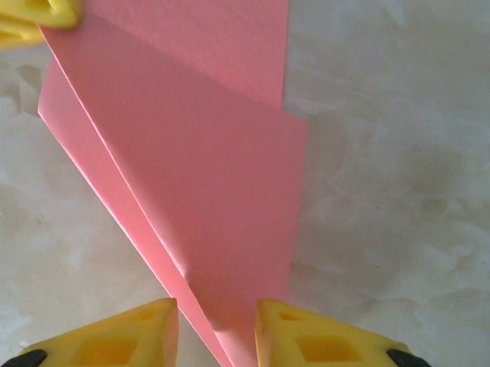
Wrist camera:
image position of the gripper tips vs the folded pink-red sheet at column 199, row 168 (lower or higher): lower
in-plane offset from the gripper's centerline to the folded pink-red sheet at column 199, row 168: 0.2 inches left and 1.1 inches up
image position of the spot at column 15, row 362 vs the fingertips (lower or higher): lower
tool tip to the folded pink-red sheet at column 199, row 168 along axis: 1.6 inches
